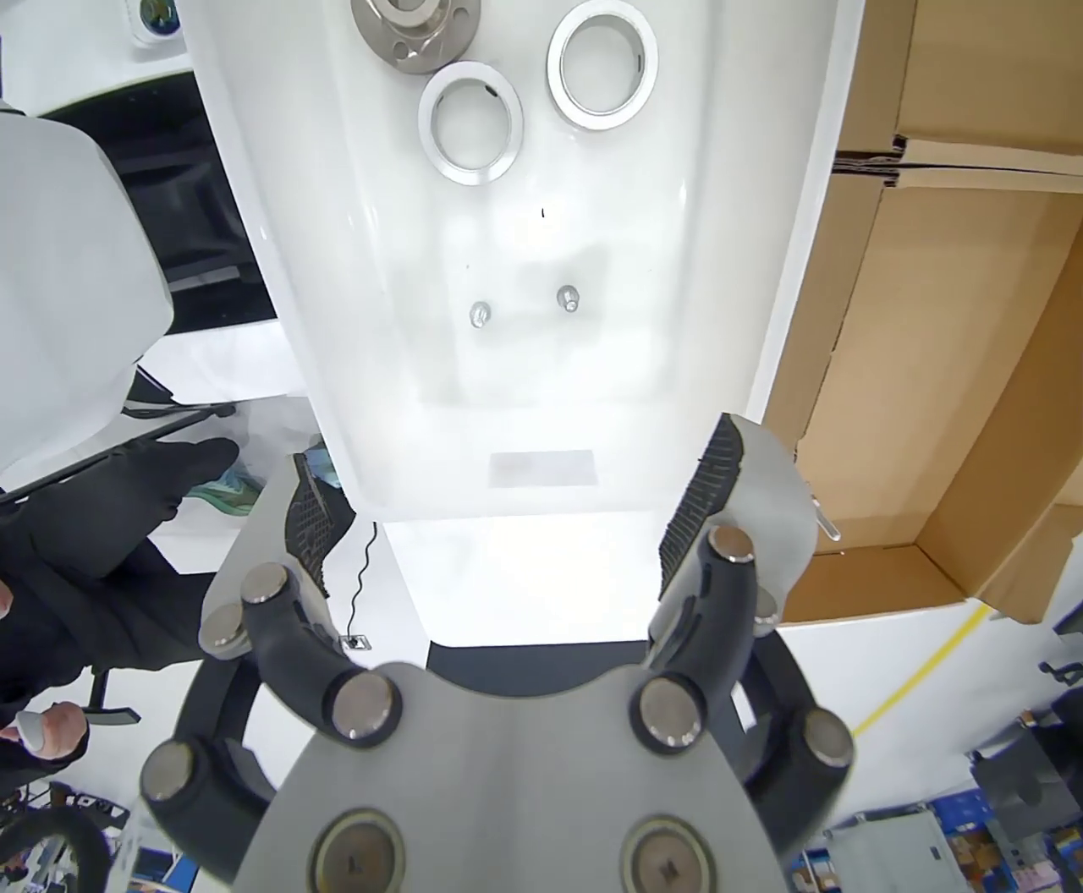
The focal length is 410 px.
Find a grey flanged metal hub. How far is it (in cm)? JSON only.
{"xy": [415, 24], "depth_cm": 15.6}
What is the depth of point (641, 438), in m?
0.296
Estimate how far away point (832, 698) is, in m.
2.200
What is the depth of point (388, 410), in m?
0.286
